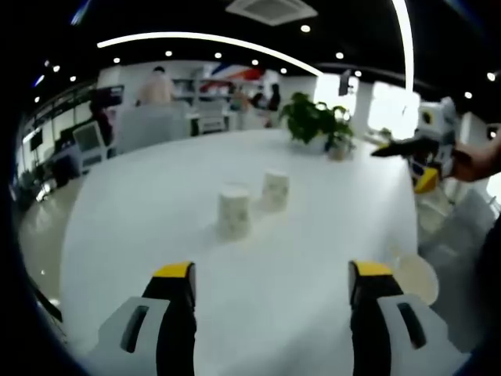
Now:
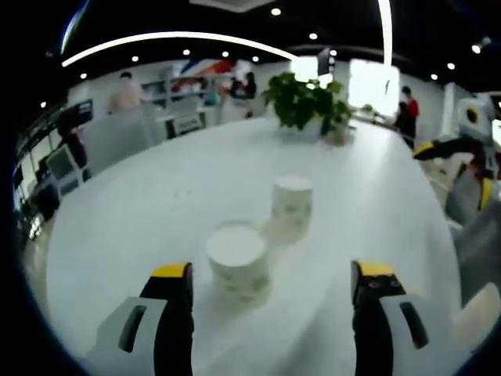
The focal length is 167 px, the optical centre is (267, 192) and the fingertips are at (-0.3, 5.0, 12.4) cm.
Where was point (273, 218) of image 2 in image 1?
[262, 194]
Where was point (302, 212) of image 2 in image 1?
[280, 192]
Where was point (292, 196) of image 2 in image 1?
[274, 179]
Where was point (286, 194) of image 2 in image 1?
[271, 178]
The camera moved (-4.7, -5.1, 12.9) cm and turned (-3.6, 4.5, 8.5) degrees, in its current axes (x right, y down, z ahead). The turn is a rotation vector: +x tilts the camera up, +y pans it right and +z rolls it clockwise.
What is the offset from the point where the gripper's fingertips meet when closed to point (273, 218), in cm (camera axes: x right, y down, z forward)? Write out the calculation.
Same point in image 1: (262, 194)
Lens distortion: small
Without the rotation = (262, 194) rotated by (3.6, -4.5, -8.5) degrees = (248, 185)
Parallax in y = 185 − 218 = -33 px
Pixels from centre = 185 − 192 = -7 px
Depth = (focal length × move down − pixels from centre × move ahead) ÷ parallax = (167 × (-5.1) − (-7) × 12.9) ÷ (-33) = (-851.7 − (-90.3)) ÷ (-33) = -761.4 ÷ (-33) = 23.1 cm
Right of the camera = (x − centre x) × depth ÷ focal length = (273 − 267) × 23.1 ÷ 167 = 0.8 cm
Down from the camera = (y − centre y) × depth ÷ focal length = (218 − 192) × 23.1 ÷ 167 = 3.6 cm
From the fingertips = (right, down, depth) − fingertips = (0.8, 3.6, 23.1) − (-0.3, 5.0, 12.4) = (1.1, -1.4, 10.7) cm
Between the fingers? no
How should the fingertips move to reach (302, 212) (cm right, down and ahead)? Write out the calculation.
Same point in image 1: (280, 192)
Lens distortion: small
Without the rotation = (280, 192) rotated by (3.6, -4.5, -8.5) degrees = (266, 181)
Parallax in x = 266 − 302 = -36 px
Pixels from centre = 266 − 267 = -1 px
Depth = (focal length × move right − pixels from centre × move ahead) ÷ parallax = (167 × (-4.7) − (-1) × 12.9) ÷ (-36) = (-784.9 − (-12.9)) ÷ (-36) = -772 ÷ (-36) = 21.4 cm
Right of the camera = (x − centre x) × depth ÷ focal length = (302 − 267) × 21.4 ÷ 167 = 4.5 cm
Down from the camera = (y − centre y) × depth ÷ focal length = (212 − 192) × 21.4 ÷ 167 = 2.6 cm
From the fingertips = (right, down, depth) − fingertips = (4.5, 2.6, 21.4) − (-0.3, 5.0, 12.4) = (4.8, -2.4, 9.0) cm
Between the fingers? no
